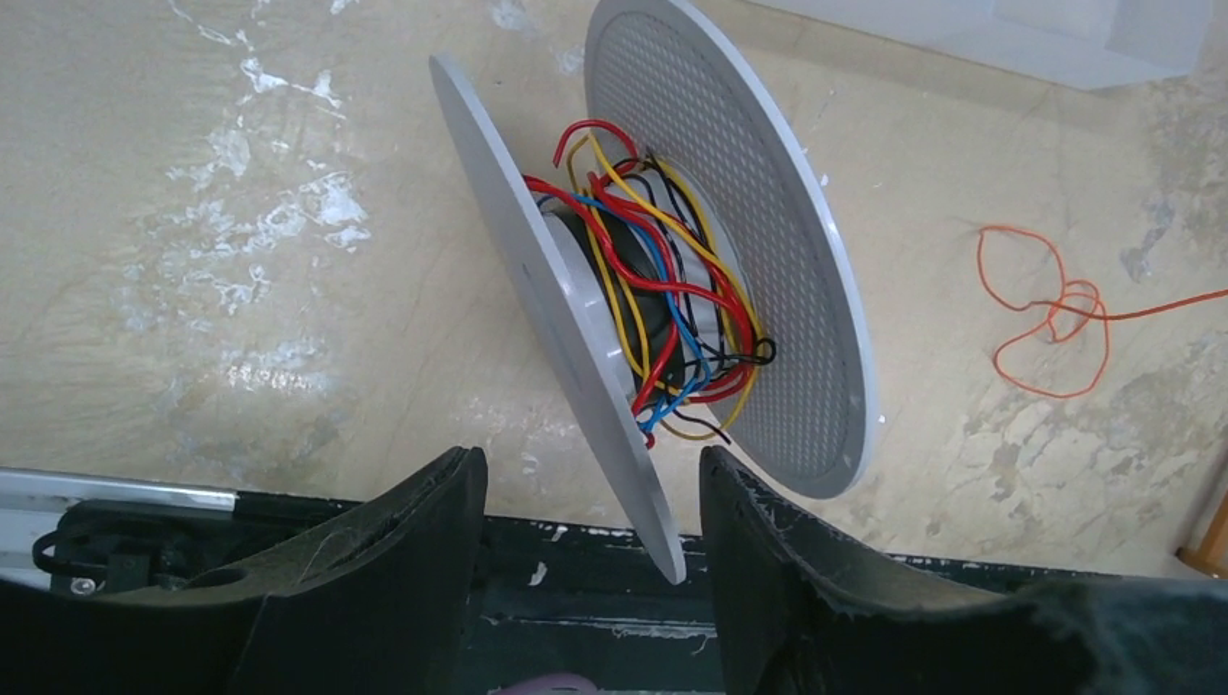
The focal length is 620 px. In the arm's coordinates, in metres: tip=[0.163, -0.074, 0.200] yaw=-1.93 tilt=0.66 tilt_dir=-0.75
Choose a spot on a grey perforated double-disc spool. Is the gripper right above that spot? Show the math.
Grey perforated double-disc spool: pixel (671, 83)
Spot straight below the gripper: (501, 320)
Offset right in the picture: about 0.038 m
Offset up in the picture: about 0.094 m
Picture right, in the arm's axes = (cos(yaw), sin(yaw)) = (cos(-1.93), sin(-1.93)) = (-0.352, -0.936)
Picture up, in the arm's axes = (-sin(yaw), cos(yaw)) = (0.936, -0.352)
Move = offset right * picture right + offset up * picture up = 0.038 * (-0.352, -0.936) + 0.094 * (0.936, -0.352) = (0.075, -0.069) m
Target = tip + move = (0.163, -0.074) + (0.075, -0.069) = (0.238, -0.143) m
Length of the move = sqrt(0.075^2 + (-0.069)^2) = 0.102 m
Lined up (within 0.02 m)? 0.102 >= 0.02, so no
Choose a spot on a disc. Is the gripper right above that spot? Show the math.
Disc: pixel (561, 304)
Spot straight below the gripper: (501, 320)
Offset right in the picture: about -0.006 m (as if seen from straight overhead; perspective puts the point's pixel right of the landing spot)
Offset up in the picture: about 0.036 m
Picture right, in the arm's axes = (cos(yaw), sin(yaw)) = (cos(-1.93), sin(-1.93)) = (-0.352, -0.936)
Picture up, in the arm's axes = (-sin(yaw), cos(yaw)) = (0.936, -0.352)
Move = offset right * picture right + offset up * picture up = -0.006 * (-0.352, -0.936) + 0.036 * (0.936, -0.352) = (0.036, -0.007) m
Target = tip + move = (0.163, -0.074) + (0.036, -0.007) = (0.199, -0.081) m
Length of the move = sqrt(0.036^2 + (-0.007)^2) = 0.037 m
Lined up (within 0.02 m)? 0.037 >= 0.02, so no
